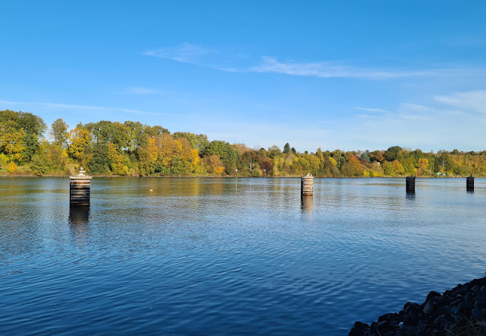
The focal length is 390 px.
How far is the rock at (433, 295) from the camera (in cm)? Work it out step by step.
Edge pixels: (424, 302), (441, 295)
Actual size ≈ 40.4 cm
Apparent size = sqrt((441 - 424)^2 + (302 - 295)^2) = 18 px
Depth = focal length * actual size / apparent size = 390 * 40.4 / 18 = 875.3 cm
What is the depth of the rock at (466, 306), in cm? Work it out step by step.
Edge pixels: (457, 306), (473, 306)
Actual size ≈ 29.7 cm
Apparent size = 473 - 457 = 16 px
Depth = focal length * actual size / apparent size = 390 * 29.7 / 16 = 723.9 cm
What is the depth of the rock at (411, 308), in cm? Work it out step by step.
Edge pixels: (403, 308), (420, 308)
Actual size ≈ 37.9 cm
Apparent size = 420 - 403 = 17 px
Depth = focal length * actual size / apparent size = 390 * 37.9 / 17 = 869.5 cm
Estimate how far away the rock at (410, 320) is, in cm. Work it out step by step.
Edge pixels: (403, 321), (418, 320)
Actual size ≈ 29.5 cm
Apparent size = sqrt((418 - 403)^2 + (321 - 320)^2) = 15 px
Depth = focal length * actual size / apparent size = 390 * 29.5 / 15 = 767.0 cm
